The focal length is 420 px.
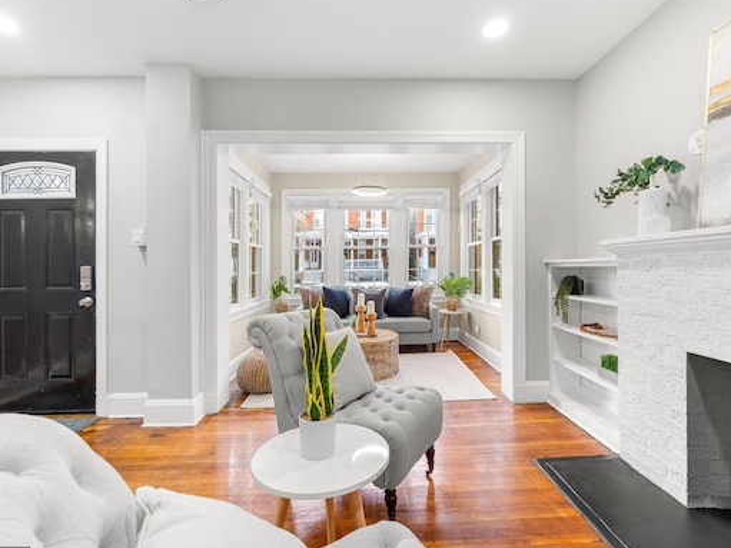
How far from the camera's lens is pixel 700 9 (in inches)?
84.8

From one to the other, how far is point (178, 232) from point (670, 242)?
314 centimetres

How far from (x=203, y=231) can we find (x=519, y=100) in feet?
9.07

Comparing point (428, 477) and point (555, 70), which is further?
point (555, 70)

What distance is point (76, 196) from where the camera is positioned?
343 cm

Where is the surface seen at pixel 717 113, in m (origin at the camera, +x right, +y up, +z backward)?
(1.70, 0.77, -1.94)

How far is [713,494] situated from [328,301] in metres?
4.64

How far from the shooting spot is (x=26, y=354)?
136 inches

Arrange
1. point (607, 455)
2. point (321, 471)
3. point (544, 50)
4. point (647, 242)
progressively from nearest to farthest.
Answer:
point (321, 471) < point (647, 242) < point (607, 455) < point (544, 50)

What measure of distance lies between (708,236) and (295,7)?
250 cm

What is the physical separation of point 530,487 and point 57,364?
3529 millimetres

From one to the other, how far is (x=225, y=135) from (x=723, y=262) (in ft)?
10.9

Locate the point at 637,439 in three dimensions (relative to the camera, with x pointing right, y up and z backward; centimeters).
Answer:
(148, -90, -221)

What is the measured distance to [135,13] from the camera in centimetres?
266

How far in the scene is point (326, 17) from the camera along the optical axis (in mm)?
2641

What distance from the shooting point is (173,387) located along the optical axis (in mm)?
3243

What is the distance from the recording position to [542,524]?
1.85 m

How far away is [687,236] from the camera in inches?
70.7

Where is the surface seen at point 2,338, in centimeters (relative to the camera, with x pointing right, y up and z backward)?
(-282, -50, -345)

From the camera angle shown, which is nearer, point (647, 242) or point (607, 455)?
point (647, 242)

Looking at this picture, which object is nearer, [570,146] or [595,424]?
[595,424]

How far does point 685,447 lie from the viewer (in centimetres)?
187

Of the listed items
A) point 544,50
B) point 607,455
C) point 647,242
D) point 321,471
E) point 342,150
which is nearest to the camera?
point 321,471
